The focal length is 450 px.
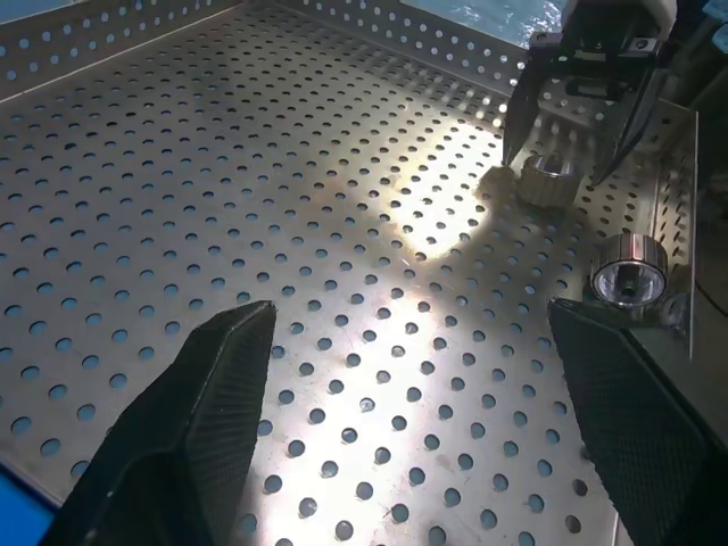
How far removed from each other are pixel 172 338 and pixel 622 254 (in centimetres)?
22.5

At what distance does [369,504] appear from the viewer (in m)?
0.159

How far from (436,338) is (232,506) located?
14.7cm

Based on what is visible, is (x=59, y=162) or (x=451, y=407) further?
(x=59, y=162)

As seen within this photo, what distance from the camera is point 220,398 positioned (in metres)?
0.071

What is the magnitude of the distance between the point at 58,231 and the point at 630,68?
0.324m

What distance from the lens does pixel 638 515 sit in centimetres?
6.9

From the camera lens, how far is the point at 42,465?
0.151 m

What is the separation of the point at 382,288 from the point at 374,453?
0.265 feet

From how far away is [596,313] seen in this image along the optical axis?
0.088 metres

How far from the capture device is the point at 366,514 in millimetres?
157

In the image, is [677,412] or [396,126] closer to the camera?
[677,412]

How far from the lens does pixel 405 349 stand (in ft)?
0.663

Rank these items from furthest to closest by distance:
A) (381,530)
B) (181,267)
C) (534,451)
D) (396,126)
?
(396,126) → (181,267) → (534,451) → (381,530)

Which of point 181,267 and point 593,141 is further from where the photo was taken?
point 593,141

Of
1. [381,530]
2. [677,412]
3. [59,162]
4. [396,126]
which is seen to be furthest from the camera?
[396,126]

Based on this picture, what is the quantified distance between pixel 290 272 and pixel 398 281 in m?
0.054

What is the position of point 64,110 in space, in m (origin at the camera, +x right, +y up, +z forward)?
(-0.189, 0.104, 0.277)

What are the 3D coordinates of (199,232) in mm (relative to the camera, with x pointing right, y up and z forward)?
(-84, 22, 228)

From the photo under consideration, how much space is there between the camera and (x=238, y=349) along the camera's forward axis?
0.269ft

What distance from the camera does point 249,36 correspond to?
0.373m

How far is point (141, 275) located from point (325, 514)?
134mm

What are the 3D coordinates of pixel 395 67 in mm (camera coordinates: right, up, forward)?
(27, 175, 374)
